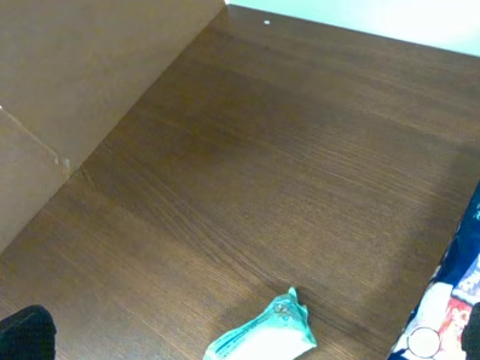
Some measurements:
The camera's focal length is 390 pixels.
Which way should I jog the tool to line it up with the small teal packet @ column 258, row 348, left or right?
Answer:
Left.
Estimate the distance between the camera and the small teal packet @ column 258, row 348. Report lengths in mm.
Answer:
367 mm.
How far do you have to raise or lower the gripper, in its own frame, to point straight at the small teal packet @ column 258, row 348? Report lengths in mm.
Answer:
Down: 224 mm.
